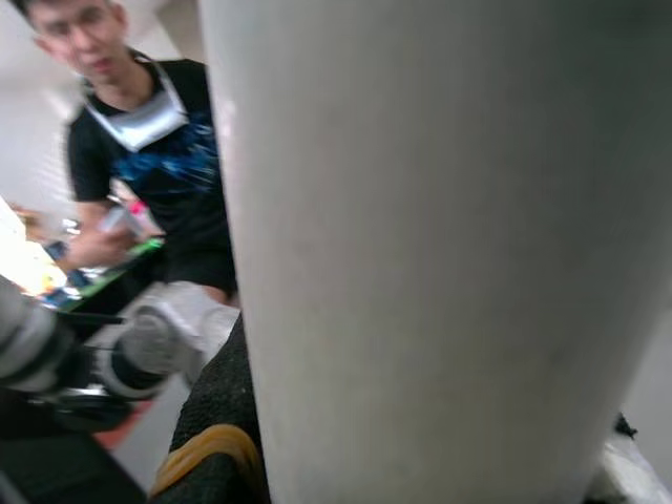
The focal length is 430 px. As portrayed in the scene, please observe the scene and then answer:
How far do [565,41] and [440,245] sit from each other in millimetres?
23

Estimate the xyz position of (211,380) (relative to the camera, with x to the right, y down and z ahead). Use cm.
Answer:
(-1.9, 2.1, 6.7)

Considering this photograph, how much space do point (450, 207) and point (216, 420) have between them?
47mm

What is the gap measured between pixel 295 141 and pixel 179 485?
49mm

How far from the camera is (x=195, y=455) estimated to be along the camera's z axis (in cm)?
6.1

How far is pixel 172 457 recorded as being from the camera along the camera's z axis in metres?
0.061

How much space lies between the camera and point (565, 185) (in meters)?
0.045

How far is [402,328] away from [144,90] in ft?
3.435

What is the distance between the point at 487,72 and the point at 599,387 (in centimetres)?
4.6

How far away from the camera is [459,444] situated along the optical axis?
59mm

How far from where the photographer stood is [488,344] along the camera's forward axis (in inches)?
2.06

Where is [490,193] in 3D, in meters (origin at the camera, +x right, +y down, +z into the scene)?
(0.017, -0.006, 0.045)

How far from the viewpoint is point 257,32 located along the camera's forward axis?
0.046 meters

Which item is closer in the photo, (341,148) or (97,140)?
(341,148)

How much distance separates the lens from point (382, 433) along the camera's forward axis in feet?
0.194

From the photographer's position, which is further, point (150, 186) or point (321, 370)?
point (150, 186)

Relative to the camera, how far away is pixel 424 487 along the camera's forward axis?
6.2cm

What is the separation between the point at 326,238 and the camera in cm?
5.1

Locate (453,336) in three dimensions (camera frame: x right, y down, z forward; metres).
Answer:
(0.015, 0.011, 0.052)

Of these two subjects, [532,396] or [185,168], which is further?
[185,168]
